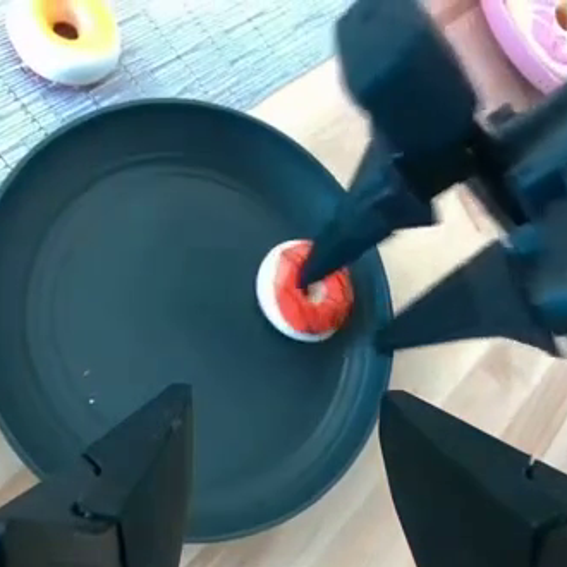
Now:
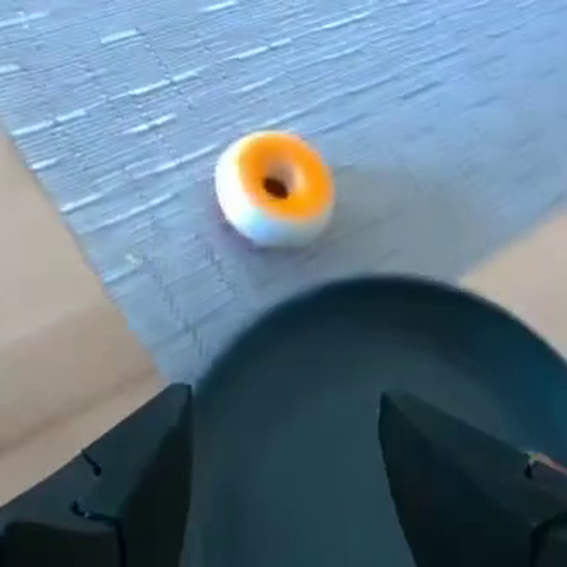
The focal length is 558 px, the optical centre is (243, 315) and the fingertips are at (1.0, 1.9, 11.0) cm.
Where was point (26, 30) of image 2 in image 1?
out of view
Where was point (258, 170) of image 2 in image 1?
[48, 14]
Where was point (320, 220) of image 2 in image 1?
[110, 57]
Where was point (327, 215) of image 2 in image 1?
[116, 53]
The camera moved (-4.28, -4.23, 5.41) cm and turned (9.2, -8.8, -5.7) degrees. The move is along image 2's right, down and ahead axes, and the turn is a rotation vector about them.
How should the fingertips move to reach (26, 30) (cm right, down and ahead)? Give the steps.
In image 1: out of view, so can't triangulate
Depth by eye ~ 22.7 cm
Right of the camera ~ -8.9 cm
Down from the camera ~ -11.8 cm
Offset = (right, down, depth) - fingertips = (-8.9, -11.8, 22.7) - (1.0, 1.9, 11.0) = (-9.9, -13.7, 11.7) cm
Is that point where the fingertips would close? no
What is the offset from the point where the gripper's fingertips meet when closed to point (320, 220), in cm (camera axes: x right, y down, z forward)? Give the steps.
In image 1: (110, 57)
Lens distortion: small
With the camera's turn undone = (110, 57) rotated by (-9.2, 8.8, 5.7) degrees = (223, 156)
Disparity in x = 223 - 320 = -97 px
Pixels from centre = 223 - 243 = -20 px
Depth = (focal length * move right - pixels from centre * move ahead) / disparity = (558 * (-4.28) - (-20) * 5.41) / (-97) = (-2388.24 - (-108.2)) / (-97) = -2280.04 / (-97) = 23.5 cm
Right of the camera = (x - centre x) * depth / focal length = (320 - 243) * 23.5 / 558 = 3.2 cm
Down from the camera = (y - centre y) * depth / focal length = (220 - 315) * 23.5 / 558 = -4.0 cm
Offset = (right, down, depth) - fingertips = (3.2, -4.0, 23.5) - (1.0, 1.9, 11.0) = (2.2, -5.9, 12.5) cm
Is that point where the fingertips would close? no
